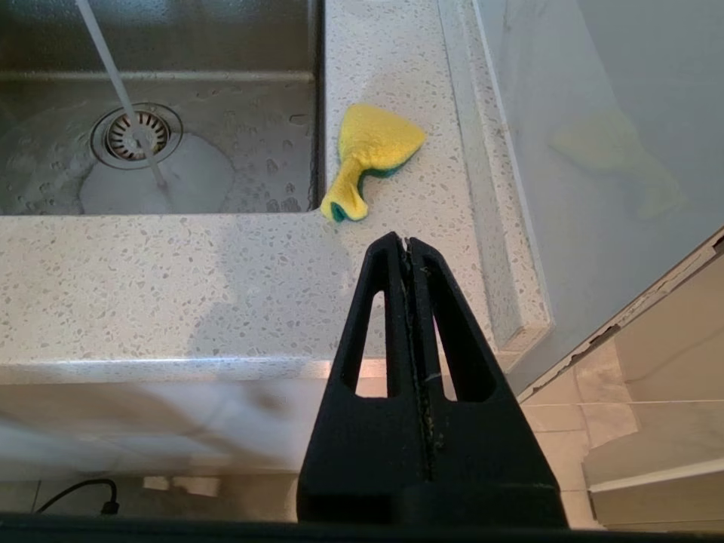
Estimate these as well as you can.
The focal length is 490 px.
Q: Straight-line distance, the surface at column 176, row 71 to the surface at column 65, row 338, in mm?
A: 501 mm.
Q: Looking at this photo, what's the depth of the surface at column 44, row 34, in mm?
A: 607 mm.
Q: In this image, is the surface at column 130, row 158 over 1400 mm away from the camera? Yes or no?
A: No.
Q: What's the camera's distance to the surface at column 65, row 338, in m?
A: 0.289 m.
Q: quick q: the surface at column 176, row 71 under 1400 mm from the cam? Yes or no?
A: Yes.
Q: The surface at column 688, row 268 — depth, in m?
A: 0.171 m.
